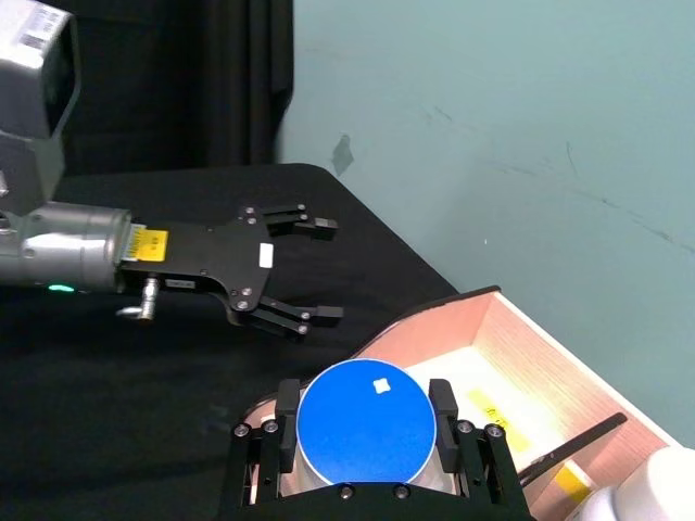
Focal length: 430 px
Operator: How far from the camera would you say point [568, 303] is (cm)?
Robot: That's 41.3 centimetres.
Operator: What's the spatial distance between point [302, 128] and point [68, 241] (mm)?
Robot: Best guess: 660 millimetres.
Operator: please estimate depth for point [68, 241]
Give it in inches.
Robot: Somewhere near 10.2 inches.
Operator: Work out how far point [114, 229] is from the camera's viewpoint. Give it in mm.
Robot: Looks like 271 millimetres.
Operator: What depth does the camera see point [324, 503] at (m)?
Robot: Its depth is about 0.109 metres.
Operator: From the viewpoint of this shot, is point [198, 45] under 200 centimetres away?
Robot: Yes.
